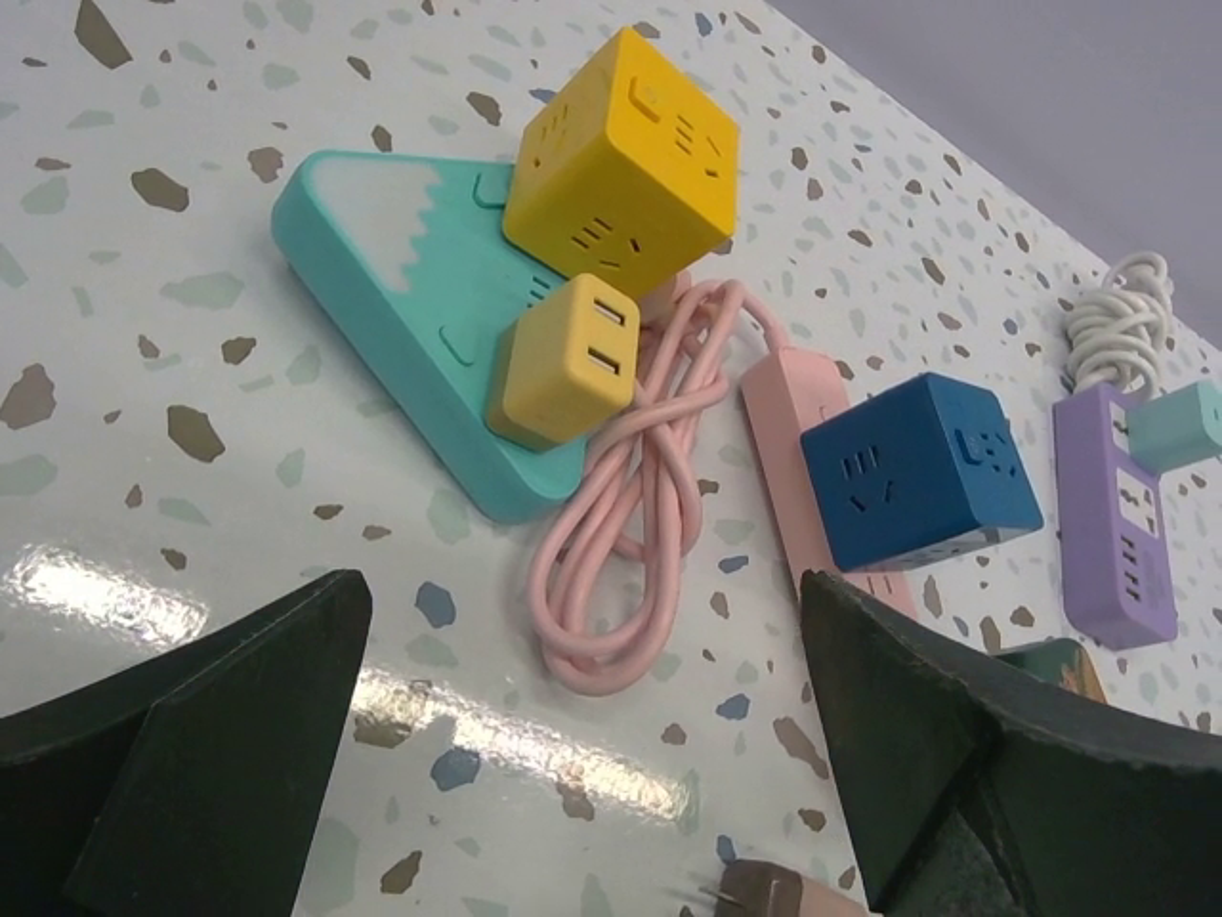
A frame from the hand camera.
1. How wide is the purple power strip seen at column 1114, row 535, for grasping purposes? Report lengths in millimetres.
62
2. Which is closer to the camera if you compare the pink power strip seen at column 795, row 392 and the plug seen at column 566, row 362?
plug
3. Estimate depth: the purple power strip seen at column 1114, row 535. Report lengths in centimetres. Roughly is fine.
40
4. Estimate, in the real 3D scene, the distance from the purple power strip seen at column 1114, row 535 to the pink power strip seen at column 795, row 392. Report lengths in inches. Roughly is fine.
9
